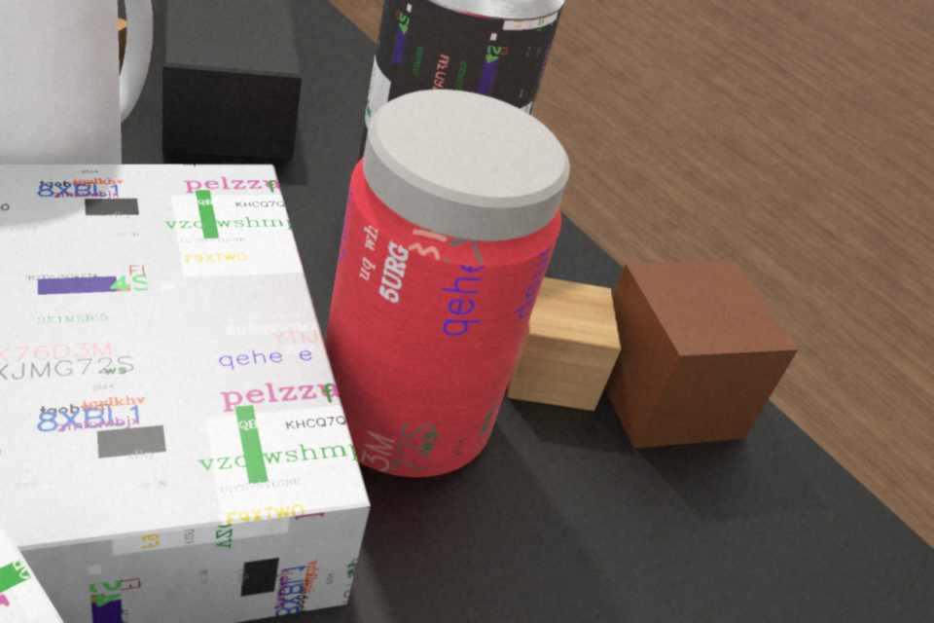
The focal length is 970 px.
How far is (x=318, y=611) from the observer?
285 millimetres

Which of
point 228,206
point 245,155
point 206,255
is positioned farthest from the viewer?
point 245,155

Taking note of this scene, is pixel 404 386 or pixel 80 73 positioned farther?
pixel 80 73

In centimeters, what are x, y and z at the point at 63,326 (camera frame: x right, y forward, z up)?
(-11.7, 28.0, -0.4)

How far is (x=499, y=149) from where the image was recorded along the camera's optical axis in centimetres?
27.2

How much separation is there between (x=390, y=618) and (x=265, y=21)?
290 millimetres

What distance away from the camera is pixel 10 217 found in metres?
0.310

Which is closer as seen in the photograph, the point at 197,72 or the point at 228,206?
the point at 228,206

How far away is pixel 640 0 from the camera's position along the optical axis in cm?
260.2

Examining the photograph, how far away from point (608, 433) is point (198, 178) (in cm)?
17.7

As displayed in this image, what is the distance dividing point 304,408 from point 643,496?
0.135 m

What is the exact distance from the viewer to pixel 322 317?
0.379 metres

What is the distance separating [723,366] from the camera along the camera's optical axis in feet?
1.119

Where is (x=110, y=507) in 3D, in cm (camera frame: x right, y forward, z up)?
(-8.8, 23.9, -4.8)

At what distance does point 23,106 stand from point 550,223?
0.591 feet

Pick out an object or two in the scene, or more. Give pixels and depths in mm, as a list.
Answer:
- block (566, 347): 349 mm

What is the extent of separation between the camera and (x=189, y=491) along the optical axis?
24.7 cm

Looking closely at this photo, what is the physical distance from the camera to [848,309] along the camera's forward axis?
172.3 centimetres
